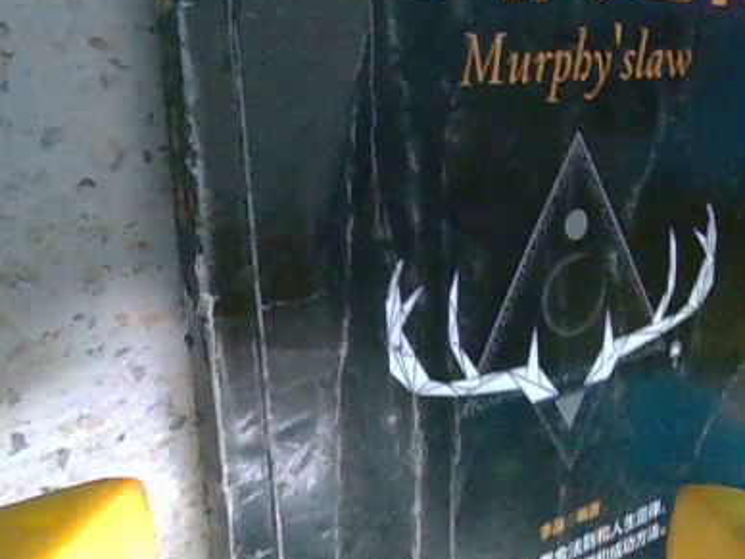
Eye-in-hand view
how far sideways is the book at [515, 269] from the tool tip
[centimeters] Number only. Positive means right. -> 1.9
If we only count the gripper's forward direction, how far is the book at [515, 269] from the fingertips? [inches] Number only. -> 2.2
